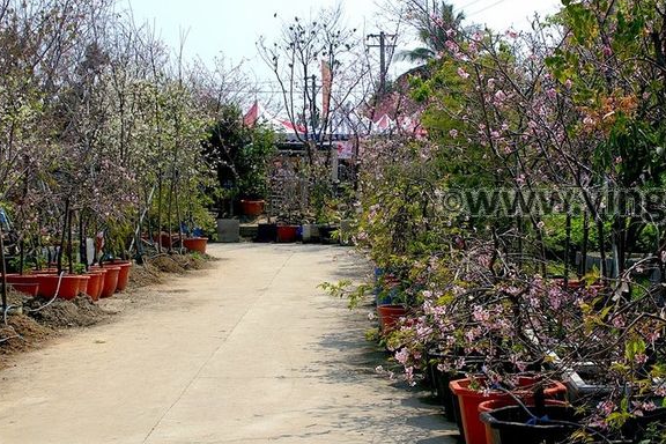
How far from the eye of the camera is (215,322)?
47.9 feet

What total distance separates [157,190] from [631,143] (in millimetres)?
17624

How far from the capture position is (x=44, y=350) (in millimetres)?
12074

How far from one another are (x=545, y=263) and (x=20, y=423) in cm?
417

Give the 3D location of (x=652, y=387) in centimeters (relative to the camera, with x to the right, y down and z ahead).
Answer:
(118, 61, 405)

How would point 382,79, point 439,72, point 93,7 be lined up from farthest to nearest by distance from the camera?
point 382,79 → point 93,7 → point 439,72

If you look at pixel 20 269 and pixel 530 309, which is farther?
pixel 20 269

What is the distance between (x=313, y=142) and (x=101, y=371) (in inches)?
1071

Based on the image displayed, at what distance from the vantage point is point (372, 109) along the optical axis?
28.6 metres

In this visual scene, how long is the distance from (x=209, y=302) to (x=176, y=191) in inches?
294

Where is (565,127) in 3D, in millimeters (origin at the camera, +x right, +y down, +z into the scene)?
(1657, -670, 7747)

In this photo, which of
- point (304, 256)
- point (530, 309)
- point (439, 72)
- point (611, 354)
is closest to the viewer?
point (611, 354)

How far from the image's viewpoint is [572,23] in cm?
581

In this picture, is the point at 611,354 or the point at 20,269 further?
the point at 20,269

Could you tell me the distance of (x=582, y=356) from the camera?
195 inches

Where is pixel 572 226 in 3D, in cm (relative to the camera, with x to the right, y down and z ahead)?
(272, 5, 1238)

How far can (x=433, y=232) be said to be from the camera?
11.4 metres

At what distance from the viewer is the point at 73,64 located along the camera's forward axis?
19137mm

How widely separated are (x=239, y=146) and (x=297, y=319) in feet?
70.7

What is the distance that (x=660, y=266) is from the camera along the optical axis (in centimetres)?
540

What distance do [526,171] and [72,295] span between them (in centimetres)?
866

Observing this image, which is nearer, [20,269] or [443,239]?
[443,239]

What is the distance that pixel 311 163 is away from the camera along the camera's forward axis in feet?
115
